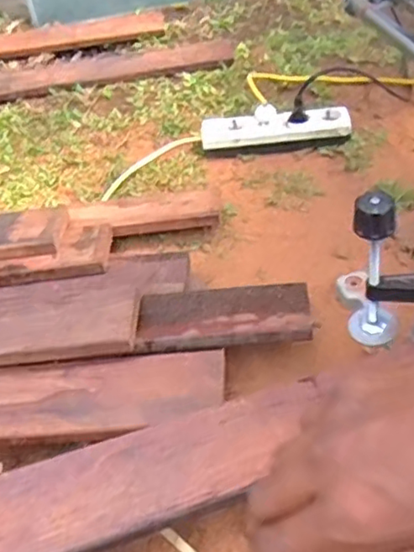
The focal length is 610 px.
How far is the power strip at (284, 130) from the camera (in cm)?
99.5
